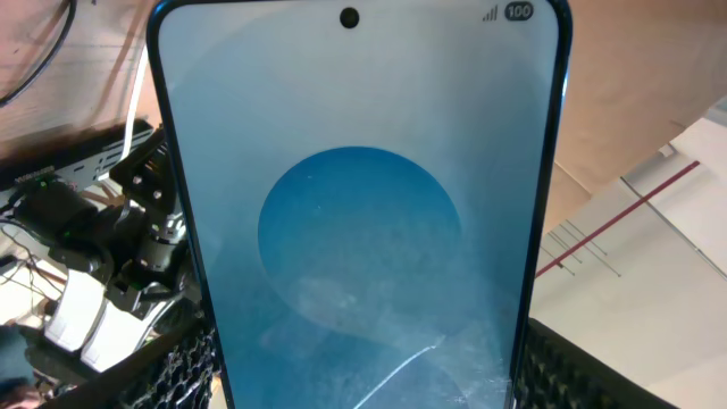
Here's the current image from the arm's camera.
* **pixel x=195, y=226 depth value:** 8 centimeters
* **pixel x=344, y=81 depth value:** 7 centimeters
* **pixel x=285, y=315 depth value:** 9 centimeters
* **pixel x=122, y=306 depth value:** 42 centimeters
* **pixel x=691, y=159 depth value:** 223 centimeters
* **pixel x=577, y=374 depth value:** 7 centimeters
